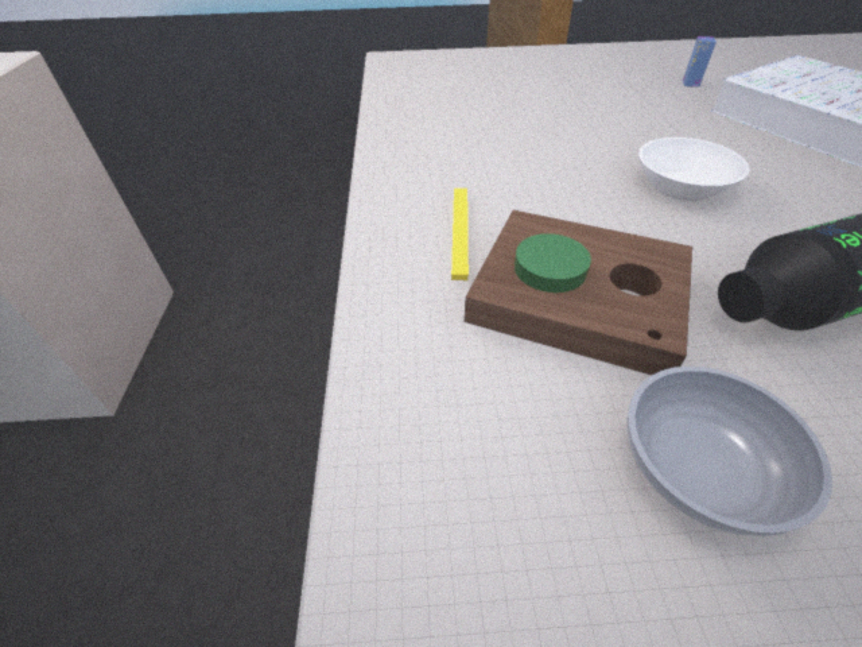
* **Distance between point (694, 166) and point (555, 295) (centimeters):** 24.8 cm
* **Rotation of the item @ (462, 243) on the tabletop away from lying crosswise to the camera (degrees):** 87 deg
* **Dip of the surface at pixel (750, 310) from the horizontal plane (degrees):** 90 deg
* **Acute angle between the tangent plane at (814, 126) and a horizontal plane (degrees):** 90 deg
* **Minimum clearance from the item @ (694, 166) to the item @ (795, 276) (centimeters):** 7.9 cm
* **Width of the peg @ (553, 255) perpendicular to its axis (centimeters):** 4.6 cm
